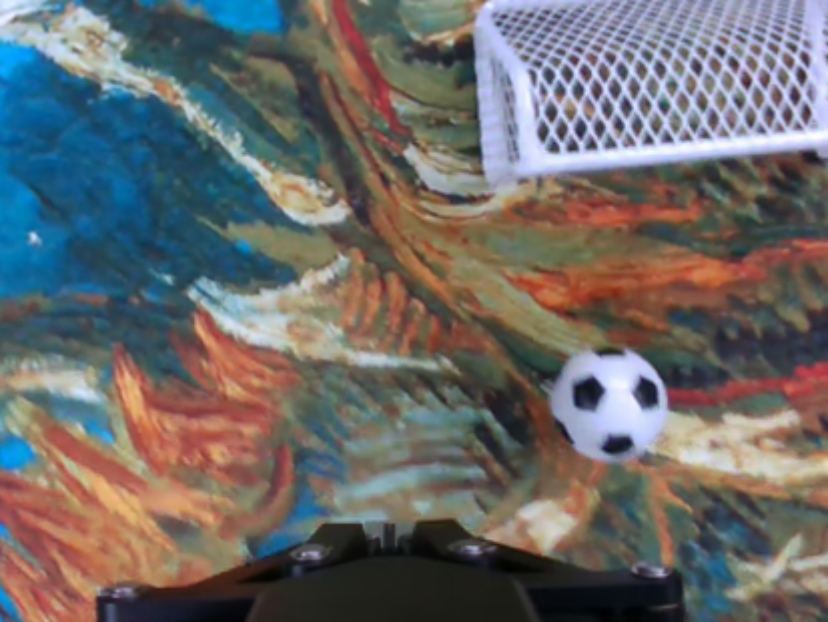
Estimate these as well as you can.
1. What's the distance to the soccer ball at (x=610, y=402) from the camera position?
roughly 267 mm
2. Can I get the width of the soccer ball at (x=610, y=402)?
roughly 34 mm
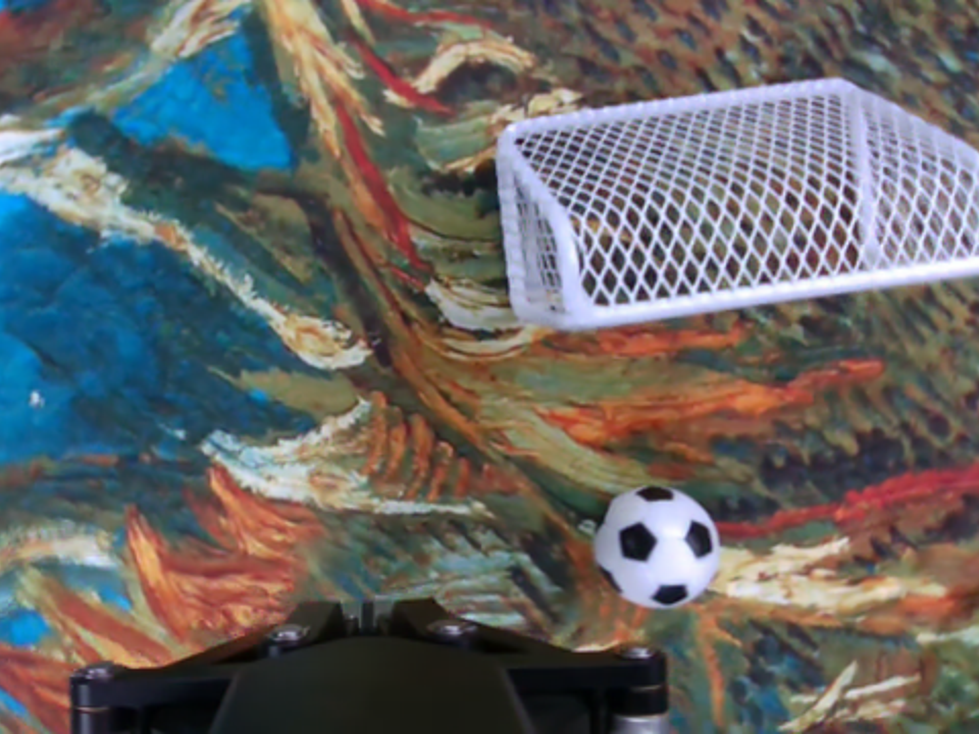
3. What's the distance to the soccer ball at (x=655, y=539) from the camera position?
roughly 261 mm
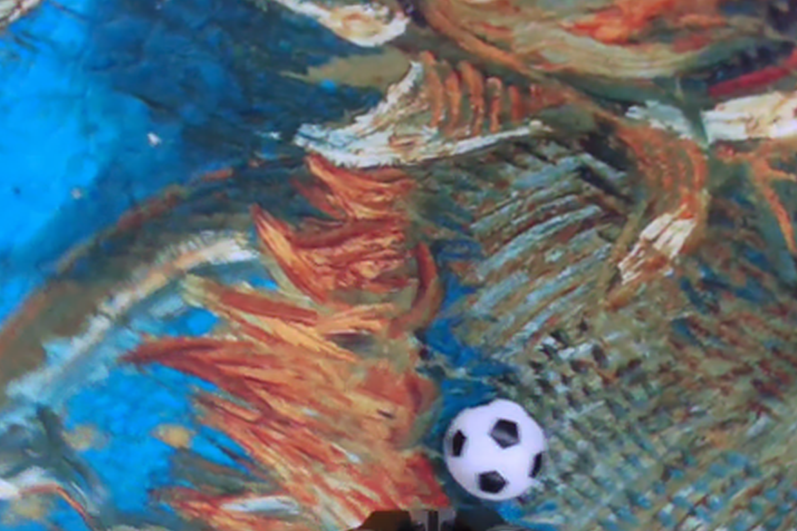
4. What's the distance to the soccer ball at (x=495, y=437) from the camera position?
roughly 274 mm
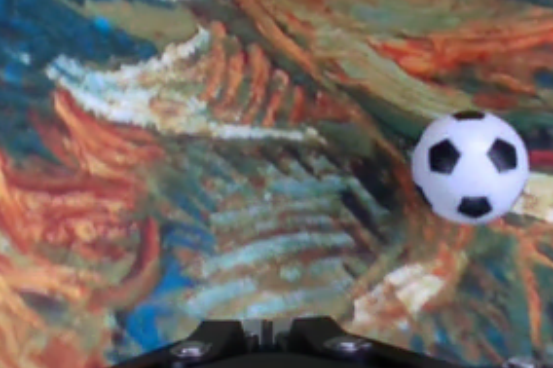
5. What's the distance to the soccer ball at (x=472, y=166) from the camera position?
roughly 260 mm
